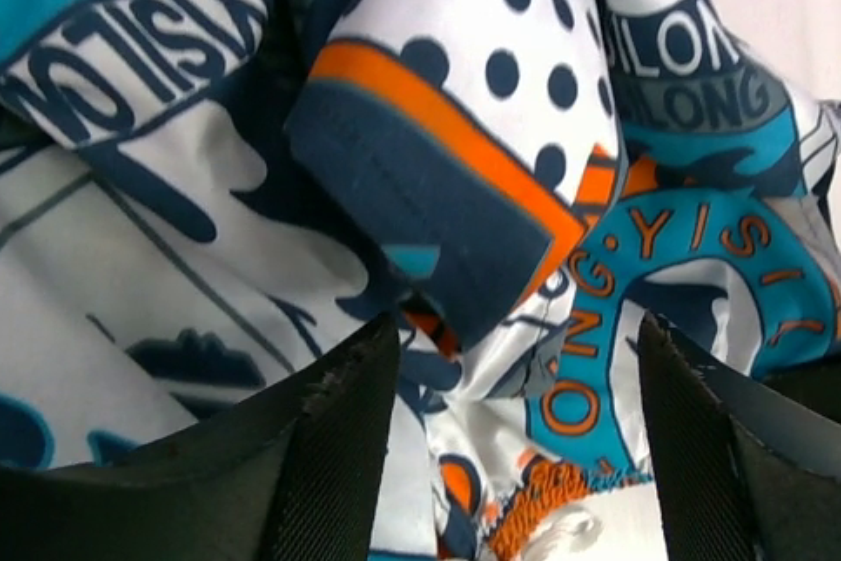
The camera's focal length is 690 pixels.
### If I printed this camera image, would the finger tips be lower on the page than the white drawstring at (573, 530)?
no

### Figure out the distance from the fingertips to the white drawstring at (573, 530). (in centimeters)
16.9

